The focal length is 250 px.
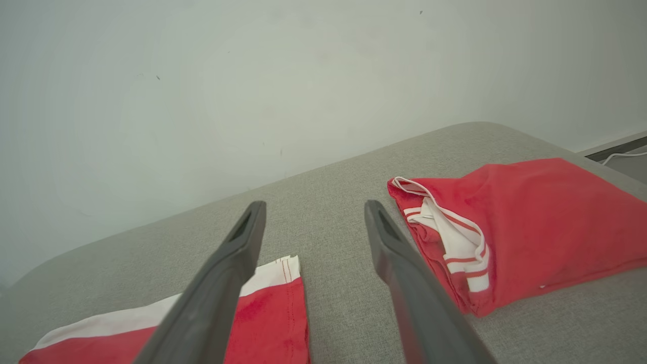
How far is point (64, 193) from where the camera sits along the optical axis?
607 mm

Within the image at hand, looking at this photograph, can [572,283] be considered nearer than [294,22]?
Yes

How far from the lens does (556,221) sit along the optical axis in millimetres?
201

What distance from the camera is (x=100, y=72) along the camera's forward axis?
491mm

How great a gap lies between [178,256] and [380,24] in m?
0.560

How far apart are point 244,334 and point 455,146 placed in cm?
39.5

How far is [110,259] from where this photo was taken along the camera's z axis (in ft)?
1.302

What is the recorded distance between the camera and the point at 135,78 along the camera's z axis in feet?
1.655

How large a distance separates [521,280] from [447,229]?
6.8cm

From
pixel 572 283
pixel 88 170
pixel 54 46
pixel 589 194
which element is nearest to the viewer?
pixel 572 283

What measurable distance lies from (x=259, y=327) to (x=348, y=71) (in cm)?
50.7

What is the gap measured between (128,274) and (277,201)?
0.754 ft

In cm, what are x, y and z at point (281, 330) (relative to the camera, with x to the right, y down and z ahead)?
(-3.5, 12.6, 20.9)

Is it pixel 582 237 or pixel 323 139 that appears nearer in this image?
pixel 582 237

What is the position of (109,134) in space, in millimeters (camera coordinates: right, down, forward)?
(-486, -105, 553)

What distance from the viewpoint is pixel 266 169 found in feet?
2.085

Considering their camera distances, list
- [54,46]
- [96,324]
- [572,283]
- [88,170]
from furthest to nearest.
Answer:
[88,170], [54,46], [96,324], [572,283]

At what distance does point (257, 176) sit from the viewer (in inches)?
25.31

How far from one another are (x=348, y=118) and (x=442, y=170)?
0.975ft

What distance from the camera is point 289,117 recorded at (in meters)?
0.578

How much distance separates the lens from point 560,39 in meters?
0.559

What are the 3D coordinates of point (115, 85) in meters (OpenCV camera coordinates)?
(-0.434, -0.201, 0.506)
